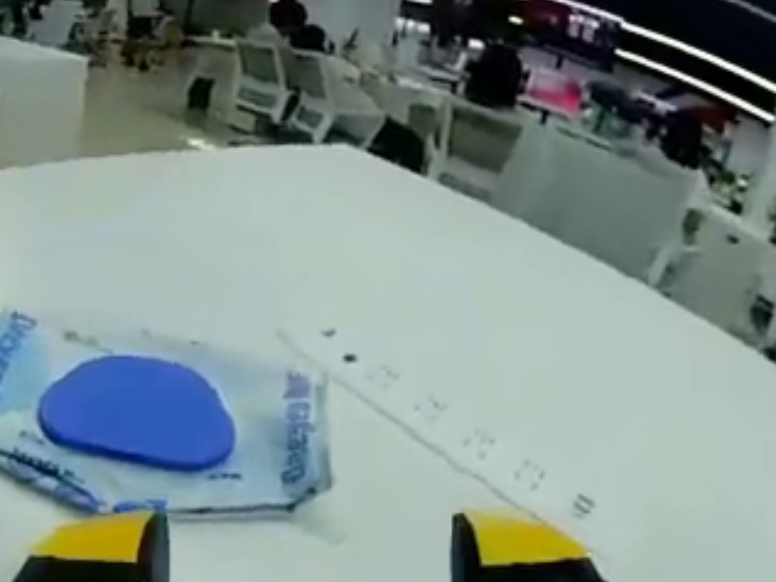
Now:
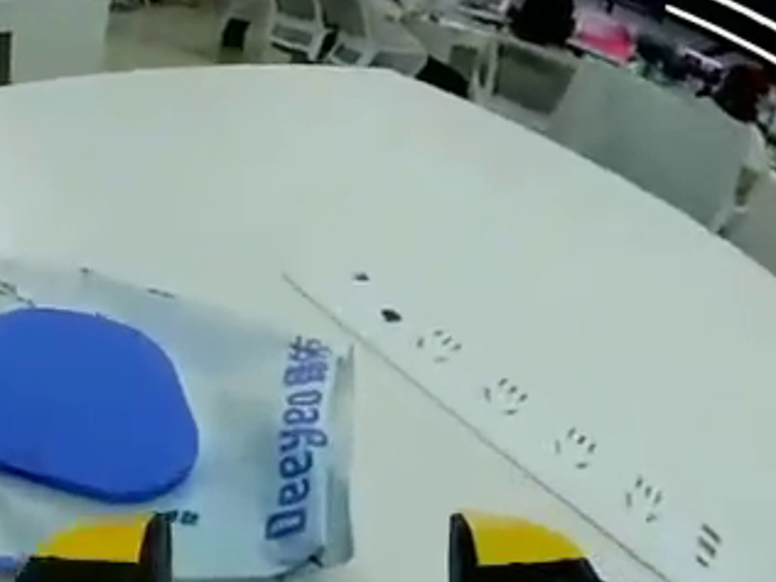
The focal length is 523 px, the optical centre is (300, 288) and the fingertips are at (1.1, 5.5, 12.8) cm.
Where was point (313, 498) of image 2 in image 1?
[308, 459]
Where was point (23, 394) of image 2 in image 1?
[118, 408]
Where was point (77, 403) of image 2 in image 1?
[155, 413]
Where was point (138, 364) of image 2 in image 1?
[190, 388]
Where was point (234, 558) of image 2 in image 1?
[262, 495]
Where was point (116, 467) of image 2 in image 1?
[184, 448]
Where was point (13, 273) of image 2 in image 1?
[94, 331]
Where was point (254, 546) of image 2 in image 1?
[274, 488]
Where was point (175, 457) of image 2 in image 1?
[221, 441]
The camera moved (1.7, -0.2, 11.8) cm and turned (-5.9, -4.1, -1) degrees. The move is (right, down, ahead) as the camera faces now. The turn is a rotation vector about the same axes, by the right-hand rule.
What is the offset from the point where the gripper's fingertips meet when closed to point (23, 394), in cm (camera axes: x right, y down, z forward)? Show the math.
Same point in image 1: (118, 408)
Lens distortion: too large to triangulate
Depth ~ 16.4 cm
Right of the camera ~ -9.9 cm
Down from the camera ~ 3.8 cm
Offset = (right, down, depth) - fingertips = (-9.9, 3.8, 16.4) - (1.1, 5.5, 12.8) = (-11.0, -1.7, 3.6) cm
If I closed now, would that point be between the fingertips? no
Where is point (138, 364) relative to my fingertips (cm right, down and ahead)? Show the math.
Same point in image 1: (190, 388)
Lens distortion: small
Corrected for the turn = (190, 388) rotated by (5.9, 4.1, 1) degrees = (229, 331)
Disparity in x = 229 - 138 = 91 px
Pixels from centre = 229 - 300 = -71 px
Depth = (focal length * move right - pixels from centre * move ahead) / disparity = (523 * 1.7 - (-71) * 11.8) / 91 = (889.1 - (-837.8)) / 91 = 1726.9 / 91 = 19.0 cm
Right of the camera ~ -6.1 cm
Down from the camera ~ 2.9 cm
Offset = (right, down, depth) - fingertips = (-6.1, 2.9, 19.0) - (1.1, 5.5, 12.8) = (-7.2, -2.6, 6.2) cm
If I closed now, would that point be between the fingertips? no
